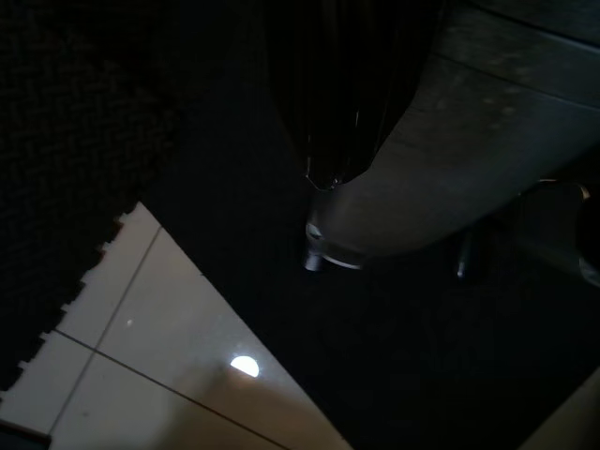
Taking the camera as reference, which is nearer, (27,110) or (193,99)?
(27,110)

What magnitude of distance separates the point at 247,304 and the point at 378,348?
0.217 m

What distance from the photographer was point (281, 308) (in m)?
0.583

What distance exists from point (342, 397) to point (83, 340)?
41.3 cm

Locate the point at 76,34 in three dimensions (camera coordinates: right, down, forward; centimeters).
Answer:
(-27.8, -24.1, 45.3)

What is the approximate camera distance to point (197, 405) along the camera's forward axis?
1.869 ft

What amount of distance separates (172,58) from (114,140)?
183 millimetres

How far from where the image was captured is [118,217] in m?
0.564

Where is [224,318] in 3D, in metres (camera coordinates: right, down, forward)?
(-0.120, 0.140, 0.580)

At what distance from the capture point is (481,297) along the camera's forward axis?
584 mm

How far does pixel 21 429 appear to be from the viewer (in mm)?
554

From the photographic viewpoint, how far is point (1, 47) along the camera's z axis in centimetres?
40.1

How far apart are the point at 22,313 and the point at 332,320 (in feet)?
1.482

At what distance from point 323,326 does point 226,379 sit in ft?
0.567

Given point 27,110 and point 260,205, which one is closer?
point 27,110

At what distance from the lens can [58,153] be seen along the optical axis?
0.462 m

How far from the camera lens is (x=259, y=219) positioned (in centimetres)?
58.8

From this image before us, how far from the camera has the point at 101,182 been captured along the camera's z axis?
51.7cm

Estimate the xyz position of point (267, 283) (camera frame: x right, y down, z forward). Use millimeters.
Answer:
(-52, 85, 585)

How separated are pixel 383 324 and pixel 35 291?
1.698 ft

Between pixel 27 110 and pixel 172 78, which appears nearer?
pixel 27 110
